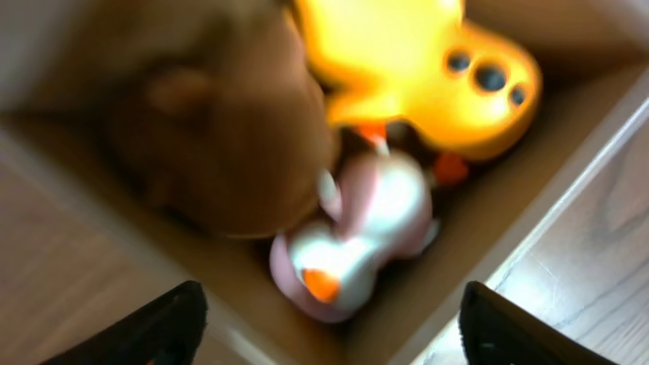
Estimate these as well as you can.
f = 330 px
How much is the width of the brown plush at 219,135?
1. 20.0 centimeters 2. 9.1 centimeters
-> 2
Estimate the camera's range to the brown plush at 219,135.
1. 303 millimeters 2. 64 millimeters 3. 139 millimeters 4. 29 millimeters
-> 3
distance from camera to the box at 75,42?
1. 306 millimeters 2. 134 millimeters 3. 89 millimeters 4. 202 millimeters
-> 2
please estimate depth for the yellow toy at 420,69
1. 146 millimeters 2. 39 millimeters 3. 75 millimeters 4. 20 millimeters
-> 1
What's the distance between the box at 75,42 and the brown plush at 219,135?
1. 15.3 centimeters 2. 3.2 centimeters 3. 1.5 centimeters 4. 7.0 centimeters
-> 4
